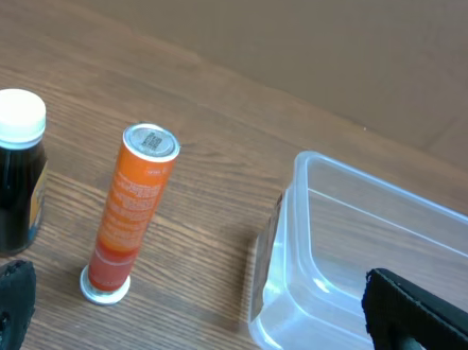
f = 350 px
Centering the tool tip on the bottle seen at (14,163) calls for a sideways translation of 10.0 centimetres to the left.
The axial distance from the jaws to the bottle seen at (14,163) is 9.6 centimetres.
